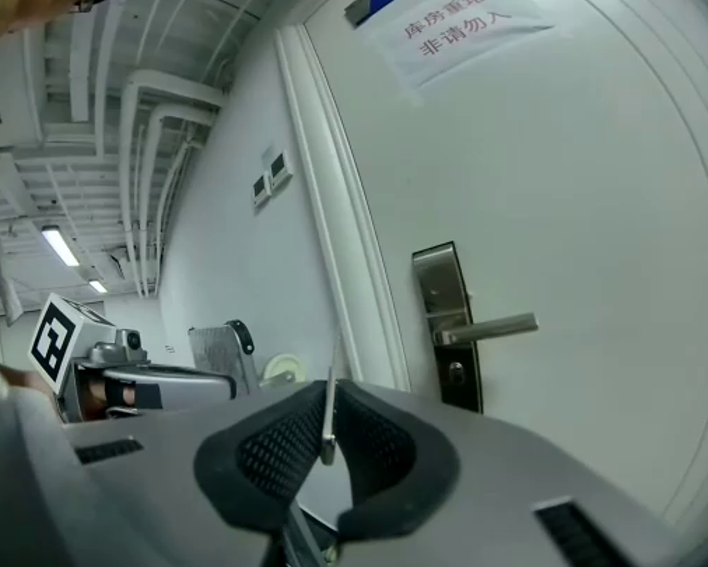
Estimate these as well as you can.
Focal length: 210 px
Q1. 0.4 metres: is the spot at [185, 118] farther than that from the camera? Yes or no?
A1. yes

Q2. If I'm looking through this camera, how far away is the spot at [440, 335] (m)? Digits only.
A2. 0.286

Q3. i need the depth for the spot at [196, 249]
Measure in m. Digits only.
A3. 1.148

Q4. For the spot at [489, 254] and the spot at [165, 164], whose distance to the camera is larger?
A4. spot at [165, 164]

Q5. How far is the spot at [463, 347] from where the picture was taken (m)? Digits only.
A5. 0.307

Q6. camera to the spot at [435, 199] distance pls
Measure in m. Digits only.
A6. 0.321

